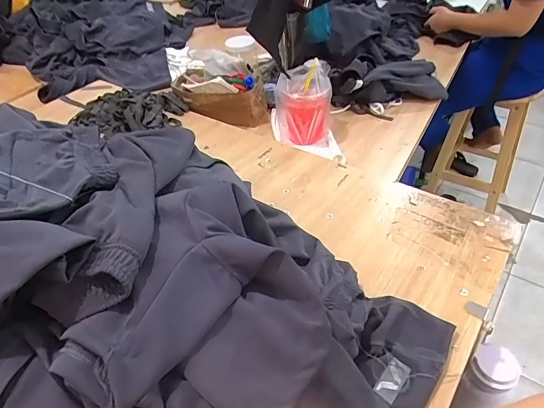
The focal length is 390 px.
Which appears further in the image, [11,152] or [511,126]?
[511,126]

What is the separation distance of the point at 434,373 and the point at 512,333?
3.297 feet

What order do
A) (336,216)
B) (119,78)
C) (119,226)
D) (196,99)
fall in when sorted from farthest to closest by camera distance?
(119,78) > (196,99) > (336,216) > (119,226)

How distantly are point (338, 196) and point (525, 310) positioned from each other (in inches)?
39.57

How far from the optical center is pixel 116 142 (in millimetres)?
521

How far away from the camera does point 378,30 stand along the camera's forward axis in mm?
1175

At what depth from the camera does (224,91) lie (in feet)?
3.14

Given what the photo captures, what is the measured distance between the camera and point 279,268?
15.62 inches

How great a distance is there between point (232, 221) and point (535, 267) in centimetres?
140.7

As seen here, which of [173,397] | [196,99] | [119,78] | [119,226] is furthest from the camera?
[119,78]

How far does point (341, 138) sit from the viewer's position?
0.94 m

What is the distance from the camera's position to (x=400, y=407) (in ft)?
1.50

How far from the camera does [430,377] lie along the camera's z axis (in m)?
0.47

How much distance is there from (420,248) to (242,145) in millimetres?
449

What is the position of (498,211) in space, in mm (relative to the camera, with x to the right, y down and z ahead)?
(965, 32, 1679)

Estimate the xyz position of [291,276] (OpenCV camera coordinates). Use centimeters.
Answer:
(2.0, 7.3, 39.7)

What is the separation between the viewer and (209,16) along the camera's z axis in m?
1.61

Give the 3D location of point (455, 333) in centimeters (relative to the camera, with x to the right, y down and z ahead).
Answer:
(24.0, 16.9, 51.6)

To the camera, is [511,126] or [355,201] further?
[511,126]

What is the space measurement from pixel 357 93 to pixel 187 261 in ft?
2.58

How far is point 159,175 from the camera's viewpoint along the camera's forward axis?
1.544ft

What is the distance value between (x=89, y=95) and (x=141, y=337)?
0.97 metres

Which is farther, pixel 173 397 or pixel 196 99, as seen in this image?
pixel 196 99
